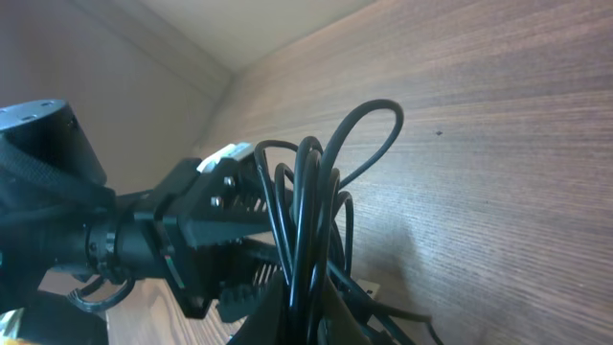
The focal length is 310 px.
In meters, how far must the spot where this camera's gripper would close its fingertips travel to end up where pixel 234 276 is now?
0.146

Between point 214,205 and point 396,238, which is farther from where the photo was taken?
point 396,238

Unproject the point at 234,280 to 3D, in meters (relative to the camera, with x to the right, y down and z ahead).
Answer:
(-0.050, 0.078, 0.224)

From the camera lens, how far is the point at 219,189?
19.2cm

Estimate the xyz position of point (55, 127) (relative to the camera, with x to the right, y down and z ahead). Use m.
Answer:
(-0.149, -0.026, 0.184)

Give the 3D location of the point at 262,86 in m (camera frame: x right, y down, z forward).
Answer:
(-0.095, -0.201, 0.733)

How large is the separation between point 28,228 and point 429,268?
286 mm

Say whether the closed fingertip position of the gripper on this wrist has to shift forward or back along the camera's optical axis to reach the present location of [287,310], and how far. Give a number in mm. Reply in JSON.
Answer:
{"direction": "back", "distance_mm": 21}

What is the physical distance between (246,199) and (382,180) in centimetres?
16.2

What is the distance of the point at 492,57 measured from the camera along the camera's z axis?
28.6 centimetres

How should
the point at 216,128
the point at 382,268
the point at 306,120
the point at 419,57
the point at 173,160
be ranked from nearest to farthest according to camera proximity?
the point at 382,268 < the point at 419,57 < the point at 306,120 < the point at 216,128 < the point at 173,160

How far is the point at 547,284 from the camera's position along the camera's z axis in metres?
0.181

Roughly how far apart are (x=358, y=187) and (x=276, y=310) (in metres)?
0.280

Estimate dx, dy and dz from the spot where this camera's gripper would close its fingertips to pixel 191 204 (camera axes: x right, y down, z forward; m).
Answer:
(-0.062, -0.017, 0.078)

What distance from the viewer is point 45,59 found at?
76.5 centimetres

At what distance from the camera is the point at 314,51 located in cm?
60.2

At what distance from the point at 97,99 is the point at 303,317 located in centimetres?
95.3

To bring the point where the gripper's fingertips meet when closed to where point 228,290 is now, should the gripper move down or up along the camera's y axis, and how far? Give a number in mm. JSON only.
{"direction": "down", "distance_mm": 48}

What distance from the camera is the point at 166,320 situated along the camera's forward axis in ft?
1.765

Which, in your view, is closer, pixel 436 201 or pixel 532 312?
pixel 532 312

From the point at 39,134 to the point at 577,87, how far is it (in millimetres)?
353

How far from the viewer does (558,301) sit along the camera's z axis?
0.572 ft

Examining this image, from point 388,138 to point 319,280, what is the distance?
26.1 centimetres

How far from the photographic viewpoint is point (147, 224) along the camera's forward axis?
17.2cm

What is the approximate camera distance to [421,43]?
37.1 cm

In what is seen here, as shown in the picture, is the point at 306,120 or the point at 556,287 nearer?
the point at 556,287

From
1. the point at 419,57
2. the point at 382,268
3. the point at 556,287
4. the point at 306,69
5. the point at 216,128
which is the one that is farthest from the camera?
the point at 216,128
